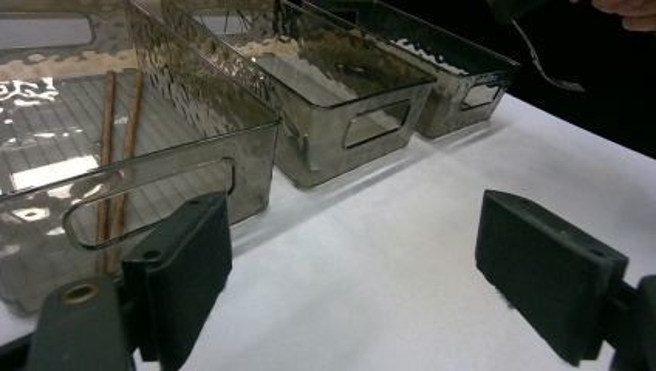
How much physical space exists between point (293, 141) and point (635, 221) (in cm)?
35.3

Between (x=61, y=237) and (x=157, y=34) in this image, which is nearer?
(x=61, y=237)

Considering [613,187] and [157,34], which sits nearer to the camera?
[157,34]

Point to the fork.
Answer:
(537, 65)

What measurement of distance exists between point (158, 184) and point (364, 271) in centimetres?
16.0

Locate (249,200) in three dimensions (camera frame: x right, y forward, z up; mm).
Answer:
(-51, 226, -10)

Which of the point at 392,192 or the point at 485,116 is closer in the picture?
the point at 392,192

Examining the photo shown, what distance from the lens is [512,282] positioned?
8.4cm

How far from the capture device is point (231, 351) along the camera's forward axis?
0.17m

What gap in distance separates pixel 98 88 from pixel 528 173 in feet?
1.50

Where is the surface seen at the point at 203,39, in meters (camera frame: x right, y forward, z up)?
(-0.111, 0.302, 0.132)

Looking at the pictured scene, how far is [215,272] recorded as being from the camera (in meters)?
0.09

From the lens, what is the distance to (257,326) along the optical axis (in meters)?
0.18

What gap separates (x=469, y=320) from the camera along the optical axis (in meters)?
0.21

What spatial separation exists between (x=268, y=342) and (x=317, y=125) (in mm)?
138

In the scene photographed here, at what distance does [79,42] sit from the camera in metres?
0.33

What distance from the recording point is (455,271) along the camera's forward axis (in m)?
0.24

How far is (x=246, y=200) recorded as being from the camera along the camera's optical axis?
0.22 metres
